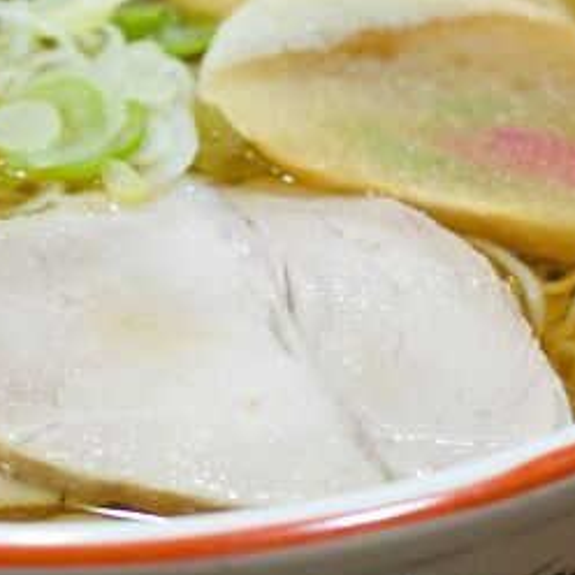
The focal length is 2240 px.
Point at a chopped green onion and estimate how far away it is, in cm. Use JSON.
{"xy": [82, 130], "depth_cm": 29.8}
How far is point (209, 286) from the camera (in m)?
0.268
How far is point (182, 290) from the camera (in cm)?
26.7
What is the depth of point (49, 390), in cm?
25.3
